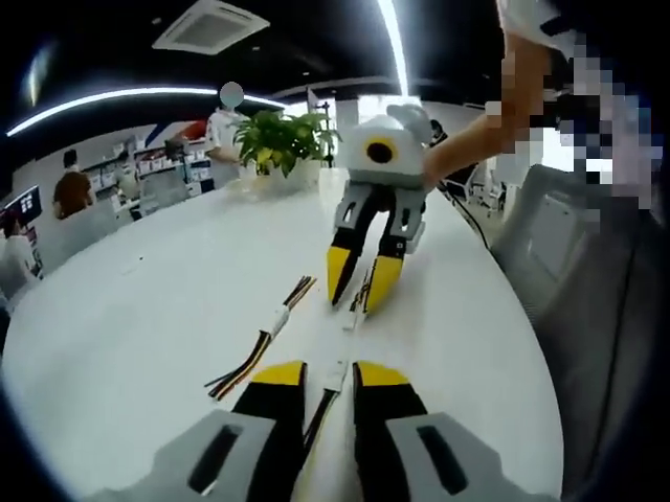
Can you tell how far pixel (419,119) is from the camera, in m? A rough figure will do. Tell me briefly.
The estimated depth of pixel (419,119) from the camera is 0.16 meters.

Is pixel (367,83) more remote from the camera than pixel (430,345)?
Yes.

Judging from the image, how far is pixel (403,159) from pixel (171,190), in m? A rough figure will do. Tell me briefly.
The direct distance between pixel (403,159) and pixel (171,190) works out to 2.62 meters.

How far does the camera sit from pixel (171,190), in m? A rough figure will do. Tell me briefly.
Relative to the camera, pixel (171,190) sits at a depth of 1.87 meters.

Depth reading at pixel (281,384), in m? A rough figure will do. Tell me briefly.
The range from the camera to pixel (281,384) is 0.08 meters.

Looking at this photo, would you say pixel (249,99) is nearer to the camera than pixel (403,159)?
No.

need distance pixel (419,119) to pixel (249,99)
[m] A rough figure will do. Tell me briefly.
In the real scene, pixel (419,119) and pixel (249,99) are separated by 5.84 meters, point to point.

